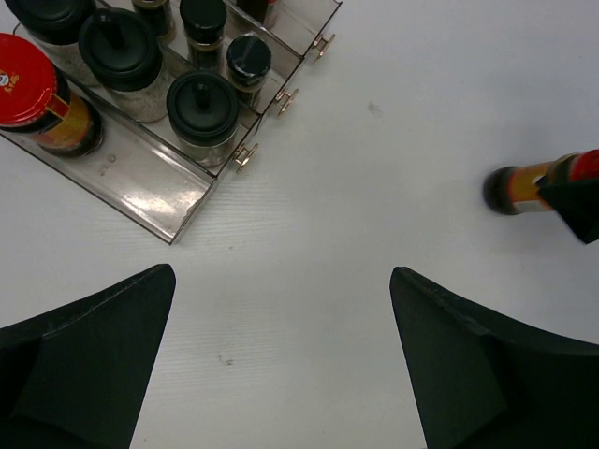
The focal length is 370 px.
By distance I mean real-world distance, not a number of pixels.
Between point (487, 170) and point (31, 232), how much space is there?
557 mm

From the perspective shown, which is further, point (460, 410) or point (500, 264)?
point (500, 264)

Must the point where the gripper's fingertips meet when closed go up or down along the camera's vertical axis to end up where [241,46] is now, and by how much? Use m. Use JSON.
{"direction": "up", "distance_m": 0.181}

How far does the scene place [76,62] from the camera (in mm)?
330

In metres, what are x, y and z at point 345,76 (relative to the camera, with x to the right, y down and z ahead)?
(0.063, -0.194, 0.458)

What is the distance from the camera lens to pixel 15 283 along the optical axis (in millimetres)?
372

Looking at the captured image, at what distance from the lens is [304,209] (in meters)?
0.440

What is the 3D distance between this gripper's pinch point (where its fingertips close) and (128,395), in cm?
6.8

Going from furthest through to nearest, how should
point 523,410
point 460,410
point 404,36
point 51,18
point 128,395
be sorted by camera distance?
1. point 404,36
2. point 51,18
3. point 128,395
4. point 460,410
5. point 523,410

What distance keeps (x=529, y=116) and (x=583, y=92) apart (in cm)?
10.7

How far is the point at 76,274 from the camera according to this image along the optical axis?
0.384 metres

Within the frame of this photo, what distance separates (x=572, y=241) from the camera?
0.523 metres

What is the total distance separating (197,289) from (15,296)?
0.182m

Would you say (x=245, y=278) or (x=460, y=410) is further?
(x=245, y=278)

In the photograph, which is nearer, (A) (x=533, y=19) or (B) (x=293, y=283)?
(B) (x=293, y=283)

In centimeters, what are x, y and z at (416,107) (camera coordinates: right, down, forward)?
(15.9, -16.2, 47.8)

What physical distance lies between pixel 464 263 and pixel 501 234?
70 millimetres

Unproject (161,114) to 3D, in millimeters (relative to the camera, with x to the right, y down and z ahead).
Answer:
(-147, -127, 398)

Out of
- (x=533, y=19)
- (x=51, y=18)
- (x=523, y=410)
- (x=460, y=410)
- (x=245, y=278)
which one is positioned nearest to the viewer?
(x=523, y=410)

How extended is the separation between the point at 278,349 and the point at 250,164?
0.717ft

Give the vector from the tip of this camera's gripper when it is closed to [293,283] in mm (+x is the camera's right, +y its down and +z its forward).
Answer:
(3, 46, 284)

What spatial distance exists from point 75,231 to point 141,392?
326 mm

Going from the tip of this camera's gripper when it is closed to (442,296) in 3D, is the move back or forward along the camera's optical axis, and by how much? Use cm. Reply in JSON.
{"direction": "back", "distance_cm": 4.4}

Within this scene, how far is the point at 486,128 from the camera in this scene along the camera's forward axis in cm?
49.9

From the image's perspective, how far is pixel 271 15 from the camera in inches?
16.03

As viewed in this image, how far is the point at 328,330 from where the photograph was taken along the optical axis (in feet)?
1.443

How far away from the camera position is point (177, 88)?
306 millimetres
